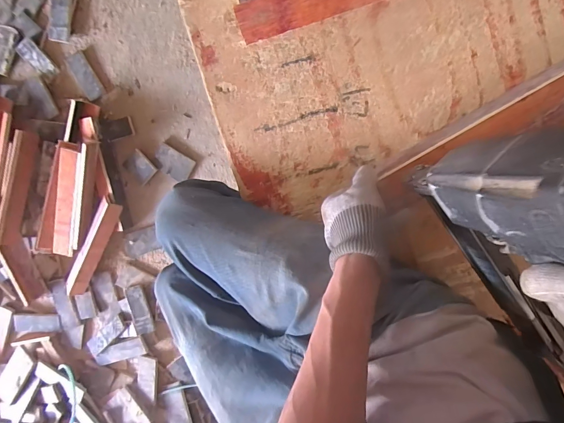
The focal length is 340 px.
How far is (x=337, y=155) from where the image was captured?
46.9 cm

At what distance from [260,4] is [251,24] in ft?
0.08

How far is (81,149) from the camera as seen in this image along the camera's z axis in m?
1.05

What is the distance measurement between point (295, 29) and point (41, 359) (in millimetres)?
1433

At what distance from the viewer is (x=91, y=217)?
116.0 cm

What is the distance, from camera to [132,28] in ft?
3.45

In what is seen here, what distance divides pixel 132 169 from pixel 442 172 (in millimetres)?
1109

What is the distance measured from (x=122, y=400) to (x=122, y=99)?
1.07 meters

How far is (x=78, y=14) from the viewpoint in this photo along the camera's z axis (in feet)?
3.48

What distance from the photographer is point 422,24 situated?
0.42m

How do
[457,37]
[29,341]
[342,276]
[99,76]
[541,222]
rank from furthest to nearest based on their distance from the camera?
[29,341] → [99,76] → [457,37] → [342,276] → [541,222]

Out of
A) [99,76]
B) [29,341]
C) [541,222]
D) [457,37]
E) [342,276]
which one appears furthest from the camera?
[29,341]

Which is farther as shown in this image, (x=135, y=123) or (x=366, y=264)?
(x=135, y=123)

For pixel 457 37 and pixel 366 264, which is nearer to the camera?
pixel 366 264

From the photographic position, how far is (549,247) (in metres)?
0.20

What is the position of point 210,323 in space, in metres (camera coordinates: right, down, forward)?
(-0.109, 0.172, 0.540)

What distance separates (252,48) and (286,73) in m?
0.06

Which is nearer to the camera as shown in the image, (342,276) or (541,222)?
(541,222)

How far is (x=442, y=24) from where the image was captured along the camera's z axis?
1.363ft

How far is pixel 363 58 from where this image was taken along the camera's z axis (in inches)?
17.18

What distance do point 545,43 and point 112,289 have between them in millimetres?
1347

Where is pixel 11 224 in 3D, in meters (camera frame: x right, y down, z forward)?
(-0.877, 0.042, 1.143)

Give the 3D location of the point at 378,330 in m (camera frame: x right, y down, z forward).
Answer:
(0.108, 0.132, 0.386)
